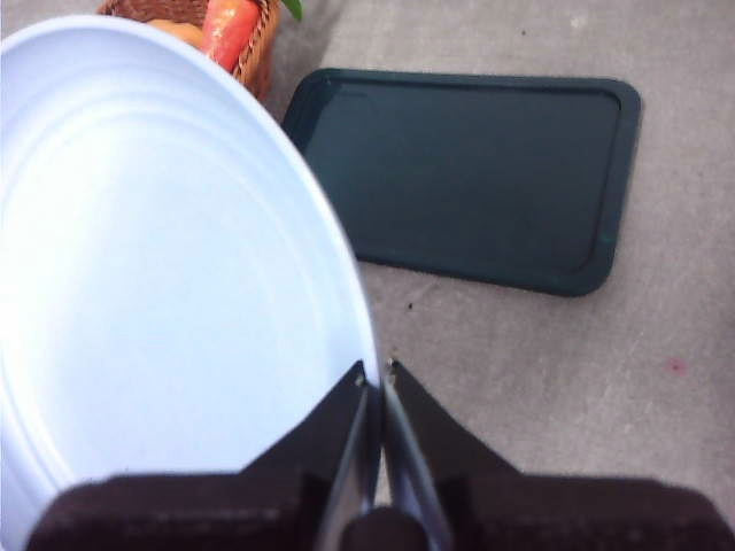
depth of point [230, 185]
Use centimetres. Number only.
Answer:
15.6
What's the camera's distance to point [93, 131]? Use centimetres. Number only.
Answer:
16.8
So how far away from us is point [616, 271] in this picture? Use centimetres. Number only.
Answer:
32.5
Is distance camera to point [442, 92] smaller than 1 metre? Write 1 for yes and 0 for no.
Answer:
1
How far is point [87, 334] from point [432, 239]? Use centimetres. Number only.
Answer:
23.1
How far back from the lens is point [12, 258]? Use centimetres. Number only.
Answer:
18.8
